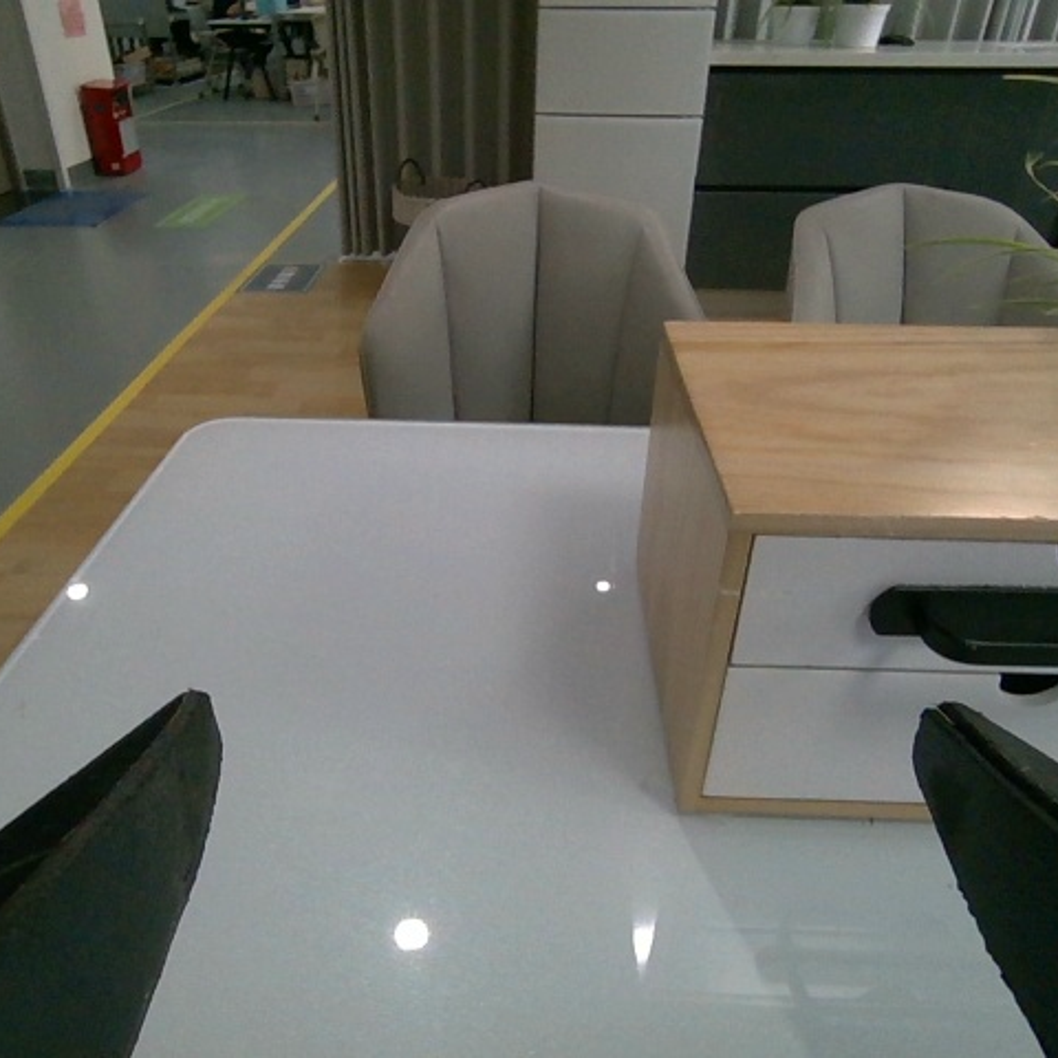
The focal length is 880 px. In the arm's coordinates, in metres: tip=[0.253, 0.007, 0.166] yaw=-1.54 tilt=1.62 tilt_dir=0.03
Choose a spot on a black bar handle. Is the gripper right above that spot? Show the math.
Black bar handle: at (975, 627)
Where the gripper would land: below the image
Gap right in the image ≈ 0.221 m
Gap up in the image ≈ 0.259 m
Image right, in the arm's axes = (cos(yaw), sin(yaw)) = (cos(-1.54), sin(-1.54)) = (0.031, -1.000)
Image up, in the arm's axes = (-sin(yaw), cos(yaw)) = (1.000, 0.031)
Move = gap right × image right + gap up × image up = 0.221 × (0.031, -1.000) + 0.259 × (1.000, 0.031) = (0.266, -0.213) m
Goal = tip + move = (0.253, 0.007) + (0.266, -0.213) = (0.519, -0.206) m
Distance to move = √(0.266² + (-0.213)²) = 0.341 m
Lined up (within 0.02 m)? 0.341 ≥ 0.02, so no
